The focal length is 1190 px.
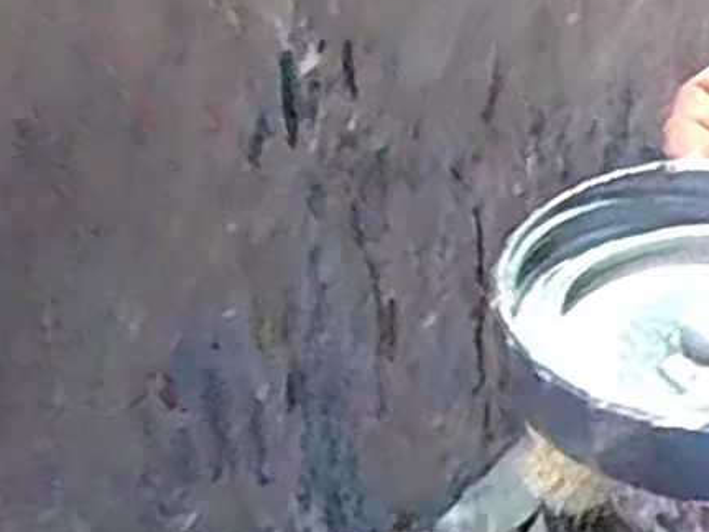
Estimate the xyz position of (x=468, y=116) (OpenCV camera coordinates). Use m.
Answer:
(0.052, -0.069, 0.541)

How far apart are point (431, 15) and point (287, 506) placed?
226mm

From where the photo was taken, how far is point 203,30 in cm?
39.8

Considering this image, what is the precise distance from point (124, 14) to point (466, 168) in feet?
0.739

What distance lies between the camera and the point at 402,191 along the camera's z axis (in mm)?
528

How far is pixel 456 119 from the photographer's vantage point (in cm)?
53.7

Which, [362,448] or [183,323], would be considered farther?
[362,448]

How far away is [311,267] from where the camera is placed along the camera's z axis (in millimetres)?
501

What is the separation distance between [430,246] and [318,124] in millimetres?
113

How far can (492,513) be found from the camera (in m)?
0.675

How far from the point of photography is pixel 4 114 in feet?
1.182

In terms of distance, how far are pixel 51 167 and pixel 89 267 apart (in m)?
0.042

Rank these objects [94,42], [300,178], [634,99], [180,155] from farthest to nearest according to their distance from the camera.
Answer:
[634,99] → [300,178] → [180,155] → [94,42]

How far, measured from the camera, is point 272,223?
18.50 inches

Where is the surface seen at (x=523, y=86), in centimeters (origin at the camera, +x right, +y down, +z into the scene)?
(8.3, -8.8, 57.5)

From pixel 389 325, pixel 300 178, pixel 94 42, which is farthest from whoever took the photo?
pixel 389 325

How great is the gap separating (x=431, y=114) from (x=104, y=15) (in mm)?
187

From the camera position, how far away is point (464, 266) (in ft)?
1.934

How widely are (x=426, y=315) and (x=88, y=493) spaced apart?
195 mm

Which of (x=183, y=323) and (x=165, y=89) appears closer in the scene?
(x=165, y=89)

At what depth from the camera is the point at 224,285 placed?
1.515ft

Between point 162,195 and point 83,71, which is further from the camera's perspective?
point 162,195

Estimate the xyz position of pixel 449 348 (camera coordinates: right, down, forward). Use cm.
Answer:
(4.9, 4.2, 60.8)
